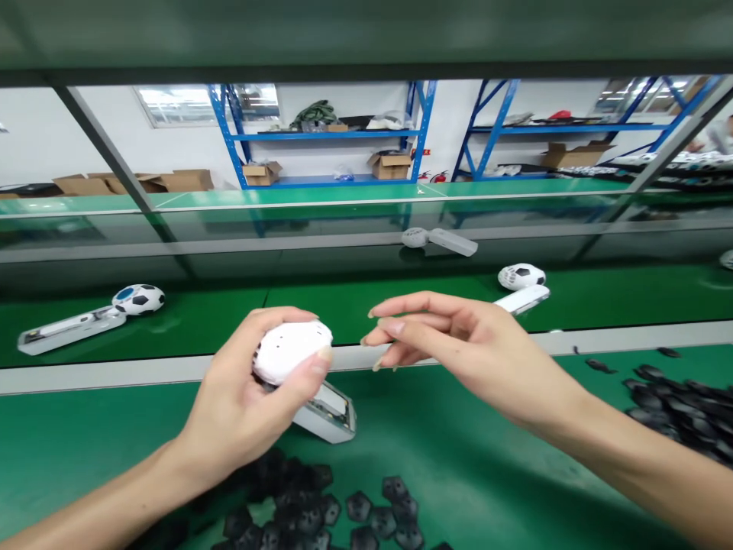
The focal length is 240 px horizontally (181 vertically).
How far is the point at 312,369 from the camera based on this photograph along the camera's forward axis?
144 mm

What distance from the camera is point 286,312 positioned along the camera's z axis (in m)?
0.162

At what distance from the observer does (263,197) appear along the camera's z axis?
2.528 m

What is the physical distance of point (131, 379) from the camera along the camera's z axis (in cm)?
37.0

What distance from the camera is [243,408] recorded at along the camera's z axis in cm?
13.8

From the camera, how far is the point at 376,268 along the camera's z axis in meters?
0.620

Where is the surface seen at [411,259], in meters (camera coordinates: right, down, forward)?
(0.112, -0.052, 0.623)

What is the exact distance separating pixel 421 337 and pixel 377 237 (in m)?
0.495

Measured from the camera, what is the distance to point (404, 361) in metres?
0.193

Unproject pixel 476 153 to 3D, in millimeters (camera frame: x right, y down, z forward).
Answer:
(1209, -1780, 2740)

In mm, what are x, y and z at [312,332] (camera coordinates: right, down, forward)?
(-38, 55, 168)

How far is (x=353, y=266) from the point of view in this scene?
2.012 feet

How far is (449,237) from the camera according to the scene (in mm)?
562
